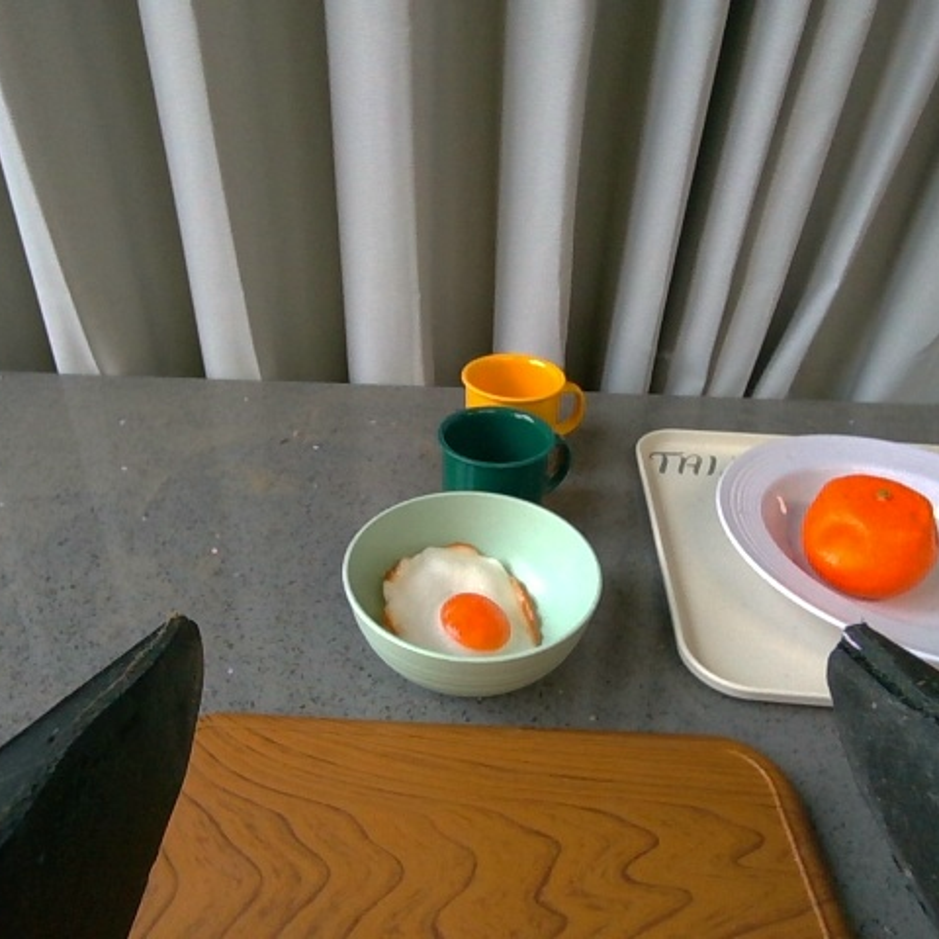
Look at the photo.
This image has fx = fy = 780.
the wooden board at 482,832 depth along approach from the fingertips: 12 centimetres
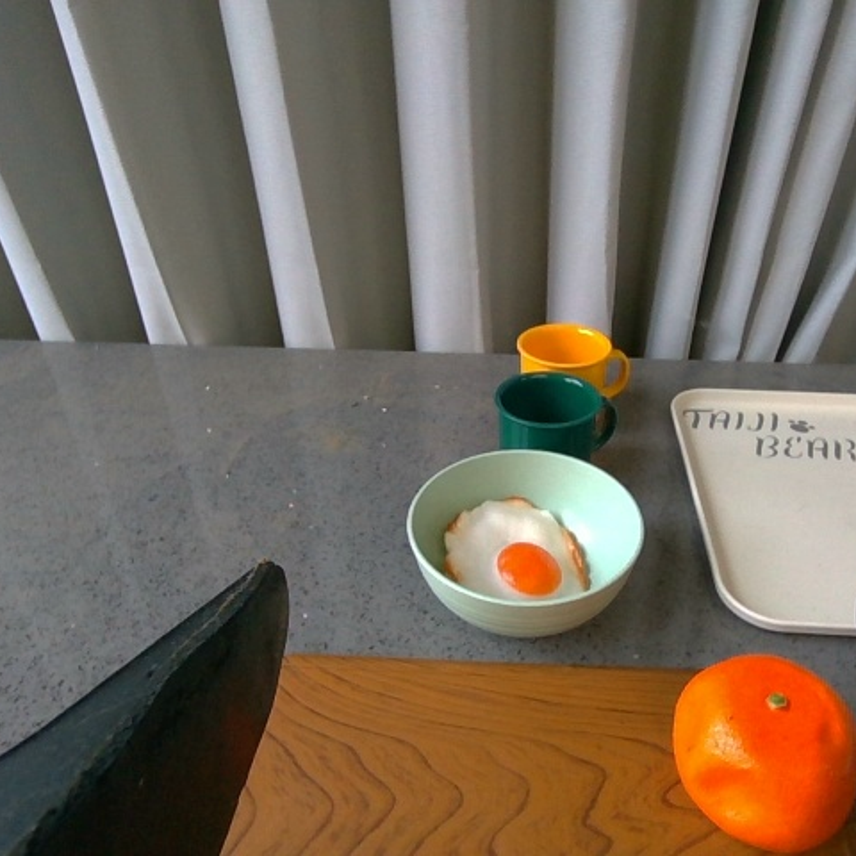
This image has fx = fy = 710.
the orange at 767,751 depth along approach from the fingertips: 9 centimetres
